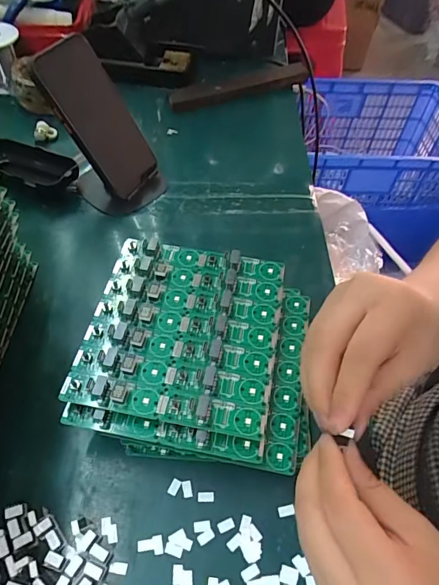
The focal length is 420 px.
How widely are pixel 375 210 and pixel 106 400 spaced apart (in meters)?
1.156

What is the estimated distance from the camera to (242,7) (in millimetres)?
583

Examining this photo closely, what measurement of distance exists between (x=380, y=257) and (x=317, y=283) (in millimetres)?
665

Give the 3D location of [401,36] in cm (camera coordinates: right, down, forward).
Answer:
(99.2, -139.5, 236.3)

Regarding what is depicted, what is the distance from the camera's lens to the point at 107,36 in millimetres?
547

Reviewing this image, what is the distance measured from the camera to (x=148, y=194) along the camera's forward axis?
465 mm

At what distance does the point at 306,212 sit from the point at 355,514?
0.339 metres

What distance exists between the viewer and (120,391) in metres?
0.279

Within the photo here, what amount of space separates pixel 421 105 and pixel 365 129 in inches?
7.19

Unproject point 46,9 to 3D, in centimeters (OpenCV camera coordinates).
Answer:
(-22.7, -37.1, 56.0)

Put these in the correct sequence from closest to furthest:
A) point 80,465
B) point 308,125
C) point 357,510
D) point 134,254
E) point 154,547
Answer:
point 357,510 → point 154,547 → point 80,465 → point 134,254 → point 308,125

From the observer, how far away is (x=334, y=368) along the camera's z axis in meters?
0.224

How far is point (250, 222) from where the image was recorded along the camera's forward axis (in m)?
0.455

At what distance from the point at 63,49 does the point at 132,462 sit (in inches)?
14.65

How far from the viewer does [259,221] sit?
45.7cm

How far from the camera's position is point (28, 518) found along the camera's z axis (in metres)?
0.269

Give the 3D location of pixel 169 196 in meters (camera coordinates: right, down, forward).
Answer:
(-0.057, -0.107, 0.473)

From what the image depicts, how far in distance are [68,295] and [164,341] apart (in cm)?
13.6

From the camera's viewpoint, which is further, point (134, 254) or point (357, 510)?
point (134, 254)

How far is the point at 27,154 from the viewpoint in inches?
18.65

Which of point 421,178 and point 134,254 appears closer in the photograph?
point 134,254

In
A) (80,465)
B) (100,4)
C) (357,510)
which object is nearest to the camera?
(357,510)

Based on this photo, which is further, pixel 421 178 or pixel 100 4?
pixel 421 178
